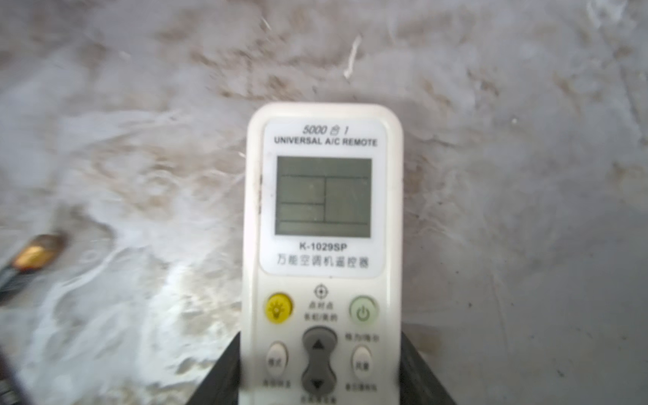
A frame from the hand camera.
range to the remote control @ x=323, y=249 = 7.6 cm
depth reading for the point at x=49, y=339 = 11.8 cm
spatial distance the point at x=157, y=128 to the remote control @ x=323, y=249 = 10.0 cm
